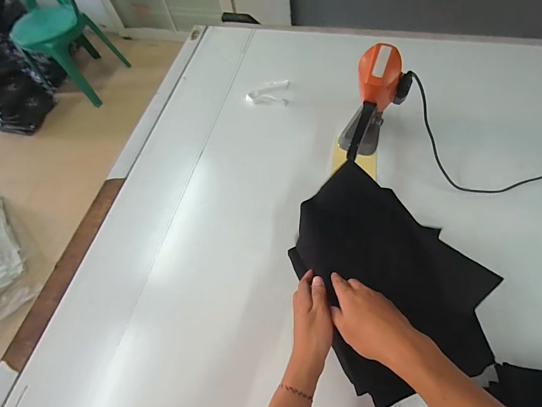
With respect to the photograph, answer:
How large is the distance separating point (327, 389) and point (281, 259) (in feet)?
0.80

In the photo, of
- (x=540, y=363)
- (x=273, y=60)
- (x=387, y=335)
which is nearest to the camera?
(x=387, y=335)

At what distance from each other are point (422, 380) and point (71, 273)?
67.8 cm

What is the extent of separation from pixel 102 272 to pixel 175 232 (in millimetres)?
158

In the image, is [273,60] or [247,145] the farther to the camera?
[273,60]

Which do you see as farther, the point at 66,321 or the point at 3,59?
the point at 3,59

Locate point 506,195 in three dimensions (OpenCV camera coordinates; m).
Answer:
(0.510, -0.017, 0.612)

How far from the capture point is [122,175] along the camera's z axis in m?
0.78

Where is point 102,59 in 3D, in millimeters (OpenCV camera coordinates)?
(-1114, -967, 2169)

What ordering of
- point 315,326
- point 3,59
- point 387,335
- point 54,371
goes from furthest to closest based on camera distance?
point 3,59 > point 54,371 > point 315,326 > point 387,335

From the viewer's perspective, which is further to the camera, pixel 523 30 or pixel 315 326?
pixel 523 30

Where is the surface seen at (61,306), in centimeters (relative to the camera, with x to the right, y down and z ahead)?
(-41.0, 20.4, 65.0)

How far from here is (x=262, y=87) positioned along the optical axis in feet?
2.88

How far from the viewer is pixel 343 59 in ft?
2.84

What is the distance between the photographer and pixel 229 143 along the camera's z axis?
800 millimetres

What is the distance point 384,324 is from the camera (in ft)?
1.12

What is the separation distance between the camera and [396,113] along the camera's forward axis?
813 millimetres

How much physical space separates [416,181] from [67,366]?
79.8 centimetres

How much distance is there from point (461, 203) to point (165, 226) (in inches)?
25.71

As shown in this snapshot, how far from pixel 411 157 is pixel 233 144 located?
1.449 feet

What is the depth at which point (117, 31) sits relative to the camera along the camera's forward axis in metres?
2.14

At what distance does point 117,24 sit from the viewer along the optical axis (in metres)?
2.12

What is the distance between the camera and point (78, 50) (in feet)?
6.75
